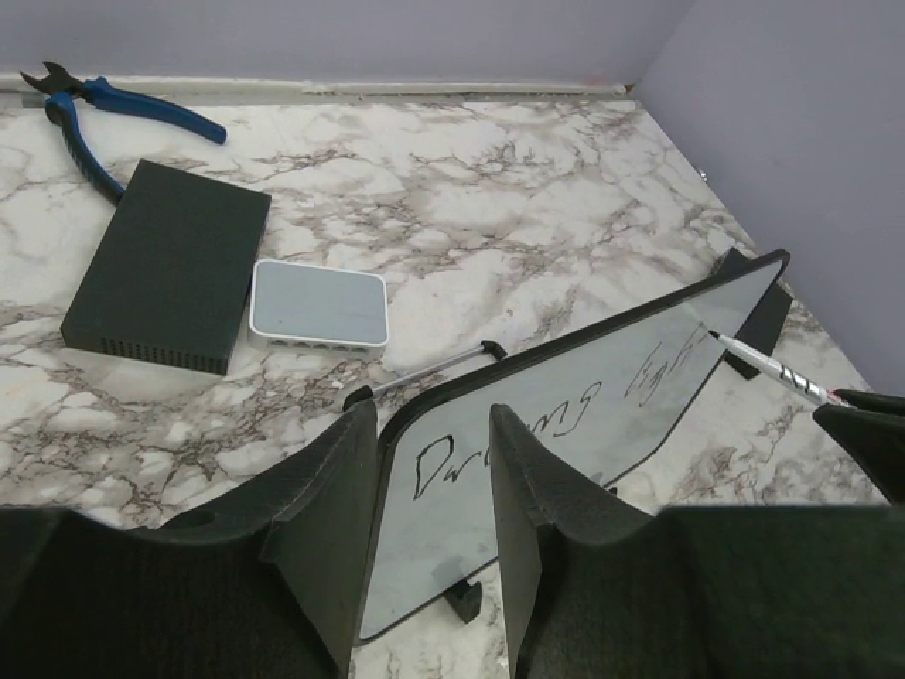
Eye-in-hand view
How far do I need to slide sideways to line up with the whiteboard near (601, 392) (centimeters)? Answer in JSON. Positive means right. Answer: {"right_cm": 8.2}
I need to know whether the marker near (822, 396) is less than 13 cm from the hand's fingertips. Answer in JSON. Answer: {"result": false}
How far forward of the tool tip is the whiteboard near (601, 392), along the tool axis (centimeters)? Answer in JSON. Answer: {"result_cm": 8.5}
The black box near (161, 293): left or right of the hand? Answer in JSON. Answer: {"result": "left"}
How much approach distance remains between the fingertips and the black box near (161, 293) (centimeters)? Answer in JSON. Answer: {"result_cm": 18.5}
